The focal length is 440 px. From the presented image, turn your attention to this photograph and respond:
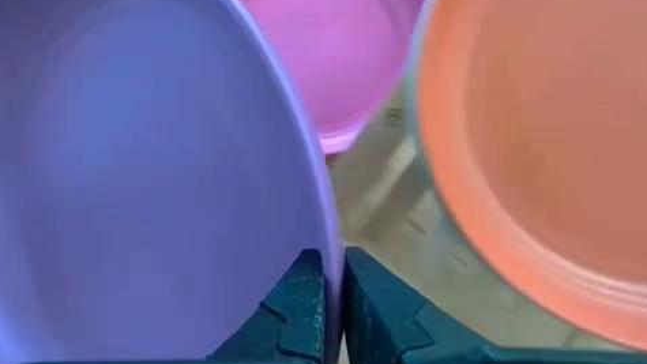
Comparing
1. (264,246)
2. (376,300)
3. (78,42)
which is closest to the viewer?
(376,300)

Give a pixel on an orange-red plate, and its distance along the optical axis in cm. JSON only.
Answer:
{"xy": [567, 152], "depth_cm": 17.7}

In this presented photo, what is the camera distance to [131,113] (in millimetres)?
151

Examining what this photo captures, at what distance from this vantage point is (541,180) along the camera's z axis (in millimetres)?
177

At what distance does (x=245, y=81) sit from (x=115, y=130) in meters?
0.07

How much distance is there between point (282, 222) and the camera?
124 millimetres

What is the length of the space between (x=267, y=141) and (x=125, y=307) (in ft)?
0.31

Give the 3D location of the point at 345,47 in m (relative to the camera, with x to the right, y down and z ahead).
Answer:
(0.018, -0.117, 0.389)

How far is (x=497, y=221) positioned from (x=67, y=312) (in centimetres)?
18.1

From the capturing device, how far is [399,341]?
0.06 m

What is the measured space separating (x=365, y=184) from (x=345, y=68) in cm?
19.6

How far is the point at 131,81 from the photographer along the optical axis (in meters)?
0.15

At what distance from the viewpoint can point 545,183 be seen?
0.581ft

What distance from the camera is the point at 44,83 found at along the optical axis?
165 mm

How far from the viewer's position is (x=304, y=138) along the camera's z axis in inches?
3.53

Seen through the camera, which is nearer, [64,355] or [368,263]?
[368,263]

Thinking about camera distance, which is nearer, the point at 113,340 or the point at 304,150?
the point at 304,150

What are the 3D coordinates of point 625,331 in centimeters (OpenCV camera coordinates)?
(10.5, 5.2, 15.9)
